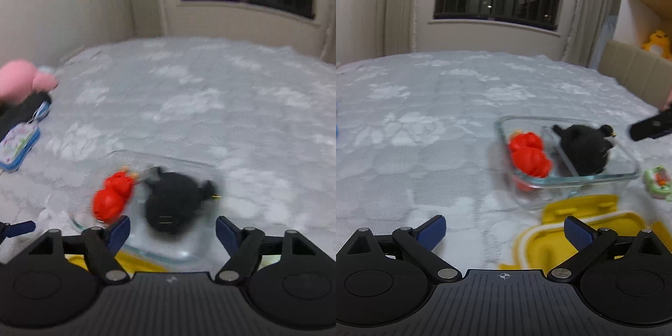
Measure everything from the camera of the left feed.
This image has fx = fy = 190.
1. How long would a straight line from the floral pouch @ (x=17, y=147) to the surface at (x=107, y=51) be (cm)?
90.2cm
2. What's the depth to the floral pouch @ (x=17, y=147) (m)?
0.392m
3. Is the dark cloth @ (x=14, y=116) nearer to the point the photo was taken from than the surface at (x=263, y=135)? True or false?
False
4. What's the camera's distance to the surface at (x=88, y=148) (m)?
0.393m
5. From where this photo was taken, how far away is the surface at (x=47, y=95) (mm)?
567mm
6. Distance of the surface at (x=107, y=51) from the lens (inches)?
39.2in
